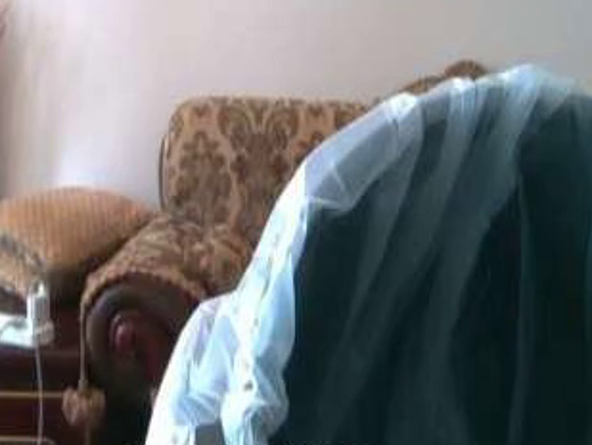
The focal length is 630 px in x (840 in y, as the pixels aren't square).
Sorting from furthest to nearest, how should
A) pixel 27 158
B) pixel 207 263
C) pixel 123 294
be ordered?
pixel 27 158 > pixel 207 263 > pixel 123 294

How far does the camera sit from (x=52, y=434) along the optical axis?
1453 millimetres

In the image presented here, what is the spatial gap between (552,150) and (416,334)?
71 millimetres

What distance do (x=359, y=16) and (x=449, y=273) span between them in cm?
208.4

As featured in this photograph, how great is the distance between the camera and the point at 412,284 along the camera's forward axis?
0.235m

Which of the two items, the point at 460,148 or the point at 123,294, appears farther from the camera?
the point at 123,294

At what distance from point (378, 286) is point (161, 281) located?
1208mm

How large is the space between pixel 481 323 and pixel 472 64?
2.066m

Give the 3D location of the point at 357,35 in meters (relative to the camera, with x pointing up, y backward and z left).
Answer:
(0.494, -2.250, -0.205)

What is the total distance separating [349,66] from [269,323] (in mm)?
2131

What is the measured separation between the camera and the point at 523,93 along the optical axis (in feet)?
0.797

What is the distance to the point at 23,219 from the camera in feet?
5.779

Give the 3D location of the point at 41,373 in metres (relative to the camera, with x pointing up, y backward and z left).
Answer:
(-0.272, -1.429, 0.616)

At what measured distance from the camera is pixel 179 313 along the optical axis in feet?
4.519

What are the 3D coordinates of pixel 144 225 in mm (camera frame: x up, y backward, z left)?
(-5, -1901, 476)

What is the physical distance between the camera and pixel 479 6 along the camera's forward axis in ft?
7.470

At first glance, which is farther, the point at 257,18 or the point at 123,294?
the point at 257,18

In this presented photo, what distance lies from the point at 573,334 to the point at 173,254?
1.343 metres

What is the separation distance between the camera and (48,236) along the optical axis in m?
1.698

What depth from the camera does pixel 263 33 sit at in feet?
7.281

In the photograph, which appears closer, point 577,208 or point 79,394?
point 577,208

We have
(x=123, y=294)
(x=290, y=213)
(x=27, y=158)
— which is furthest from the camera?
(x=27, y=158)

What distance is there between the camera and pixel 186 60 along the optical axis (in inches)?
86.71
